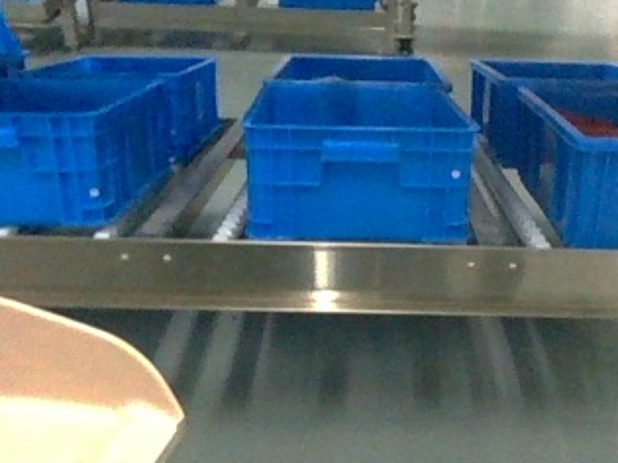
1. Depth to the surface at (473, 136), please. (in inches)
41.0
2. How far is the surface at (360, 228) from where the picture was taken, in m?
1.094
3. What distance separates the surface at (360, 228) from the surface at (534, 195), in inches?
14.7
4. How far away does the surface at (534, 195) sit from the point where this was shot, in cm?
130.0
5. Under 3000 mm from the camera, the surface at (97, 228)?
yep
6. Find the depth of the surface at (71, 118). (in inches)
44.5
